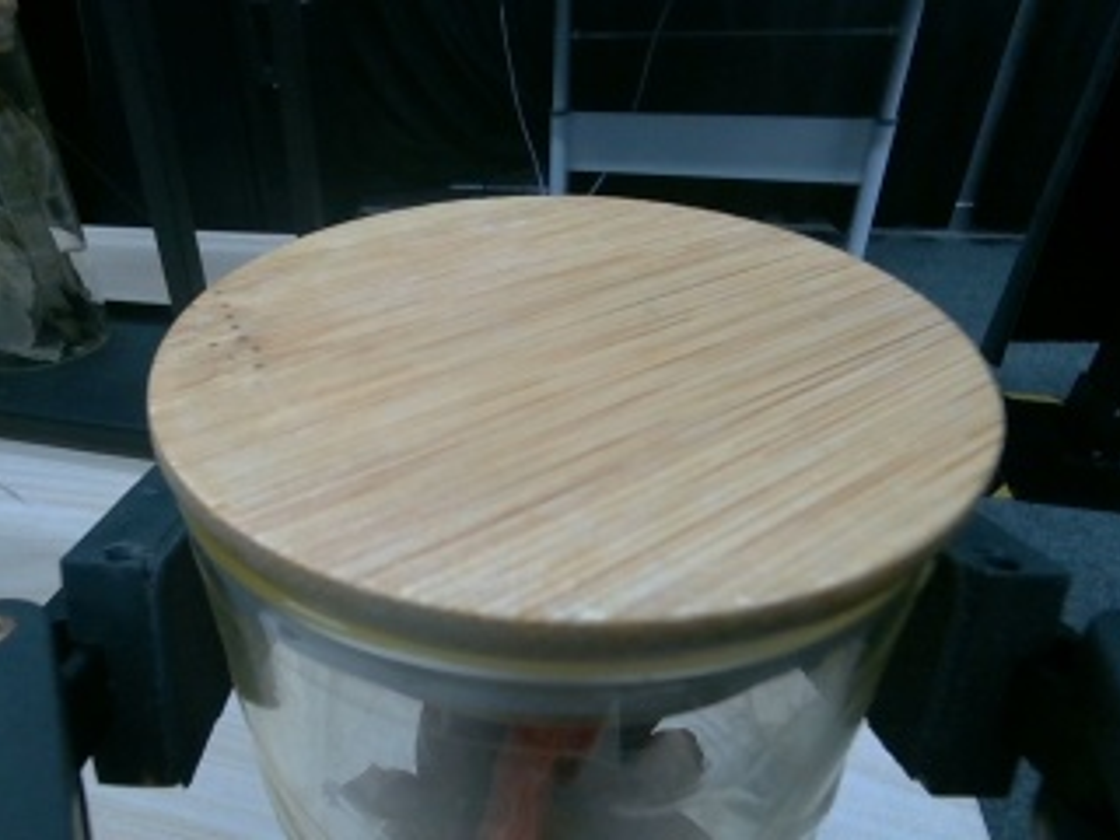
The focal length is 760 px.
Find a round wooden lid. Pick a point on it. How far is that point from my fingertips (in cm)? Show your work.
Where the fingertips would meet: at (514, 463), depth ~ 11.2 cm
Round wooden lid: at (565, 428), depth ~ 6.2 cm
Forward = object depth - fingertip depth = 6.2 - 11.2 = -5.0 cm
Right of the fingertips ~ 0.0 cm
Down from the fingertips ~ -0.6 cm
Straight-line distance = sqrt(forward**2 + right**2 + down**2) = sqrt((-5.0)**2 + 0.0**2 + (-0.6)**2) = 5.0 cm
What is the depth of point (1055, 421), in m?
1.321
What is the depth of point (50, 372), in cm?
36.7
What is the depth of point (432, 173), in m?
2.296
